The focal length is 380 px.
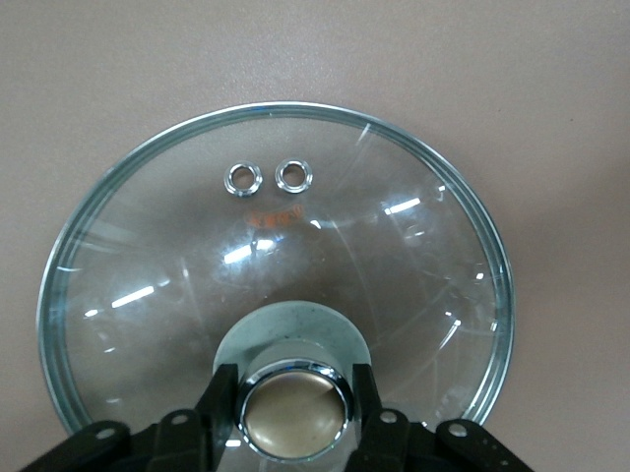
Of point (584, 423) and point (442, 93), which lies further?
point (584, 423)

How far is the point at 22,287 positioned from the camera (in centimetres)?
18.1

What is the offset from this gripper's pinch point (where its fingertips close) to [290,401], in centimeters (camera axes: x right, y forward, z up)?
(0.0, -2.4, 0.3)

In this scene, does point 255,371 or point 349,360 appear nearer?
point 255,371

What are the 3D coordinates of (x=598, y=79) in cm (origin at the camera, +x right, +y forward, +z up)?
(14.0, 18.9, 8.1)

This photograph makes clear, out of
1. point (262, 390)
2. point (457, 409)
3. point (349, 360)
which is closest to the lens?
point (262, 390)

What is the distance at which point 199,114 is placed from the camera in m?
0.173

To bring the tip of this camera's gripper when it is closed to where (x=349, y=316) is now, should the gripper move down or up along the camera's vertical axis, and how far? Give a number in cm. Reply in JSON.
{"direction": "up", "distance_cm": 2.2}

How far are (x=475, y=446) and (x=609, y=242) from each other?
0.171m

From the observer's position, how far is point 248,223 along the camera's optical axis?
0.185 meters

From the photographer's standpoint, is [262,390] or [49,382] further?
[49,382]

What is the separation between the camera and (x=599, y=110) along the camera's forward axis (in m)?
0.193

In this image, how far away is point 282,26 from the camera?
16.9 cm

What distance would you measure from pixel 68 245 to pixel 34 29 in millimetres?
93

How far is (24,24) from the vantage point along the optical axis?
15.9cm

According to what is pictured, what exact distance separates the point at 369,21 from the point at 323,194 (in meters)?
0.081

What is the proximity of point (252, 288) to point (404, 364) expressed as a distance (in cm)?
9.3

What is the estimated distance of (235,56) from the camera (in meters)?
0.170

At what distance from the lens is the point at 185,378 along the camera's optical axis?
7.87 inches

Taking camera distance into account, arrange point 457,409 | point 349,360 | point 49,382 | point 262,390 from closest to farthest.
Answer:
point 262,390, point 349,360, point 49,382, point 457,409

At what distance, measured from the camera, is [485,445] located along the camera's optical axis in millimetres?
100

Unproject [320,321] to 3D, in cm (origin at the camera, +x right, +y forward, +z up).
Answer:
(0.1, 16.6, -3.5)

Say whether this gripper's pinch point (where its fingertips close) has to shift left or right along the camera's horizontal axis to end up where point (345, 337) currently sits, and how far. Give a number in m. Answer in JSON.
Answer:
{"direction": "right", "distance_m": 0.022}

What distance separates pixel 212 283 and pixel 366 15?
0.146 meters

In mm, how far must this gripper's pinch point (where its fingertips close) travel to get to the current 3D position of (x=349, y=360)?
26

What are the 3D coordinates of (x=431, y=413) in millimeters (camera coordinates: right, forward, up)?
(64, 214, -98)

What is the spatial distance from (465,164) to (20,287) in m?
0.225
